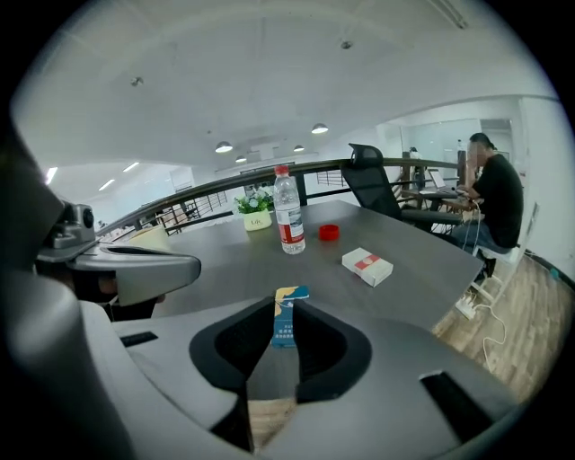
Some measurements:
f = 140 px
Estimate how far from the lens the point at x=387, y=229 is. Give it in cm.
37.8
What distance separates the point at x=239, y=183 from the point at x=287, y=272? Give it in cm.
70.8
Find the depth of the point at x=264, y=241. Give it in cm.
45.3
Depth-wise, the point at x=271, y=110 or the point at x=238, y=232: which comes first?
point at x=238, y=232
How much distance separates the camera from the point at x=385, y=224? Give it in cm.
41.5
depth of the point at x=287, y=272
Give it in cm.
28.6
